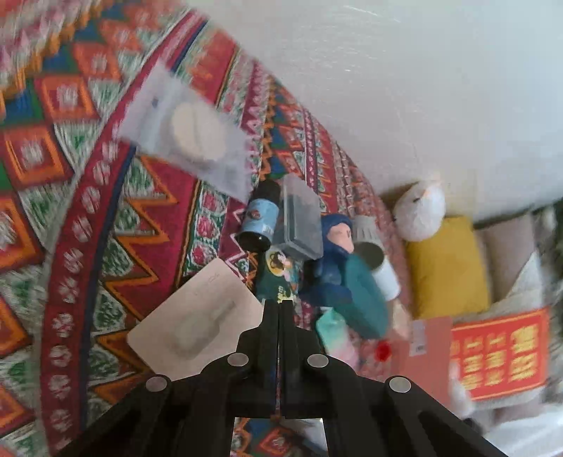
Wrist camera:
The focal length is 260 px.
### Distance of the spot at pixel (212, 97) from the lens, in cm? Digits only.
20.7

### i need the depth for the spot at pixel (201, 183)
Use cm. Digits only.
17.8

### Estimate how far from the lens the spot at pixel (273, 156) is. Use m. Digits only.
0.263

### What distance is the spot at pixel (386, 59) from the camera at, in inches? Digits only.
12.8

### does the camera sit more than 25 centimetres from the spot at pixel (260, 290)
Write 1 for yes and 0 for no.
0

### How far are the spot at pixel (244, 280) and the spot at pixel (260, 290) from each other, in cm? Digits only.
1.5

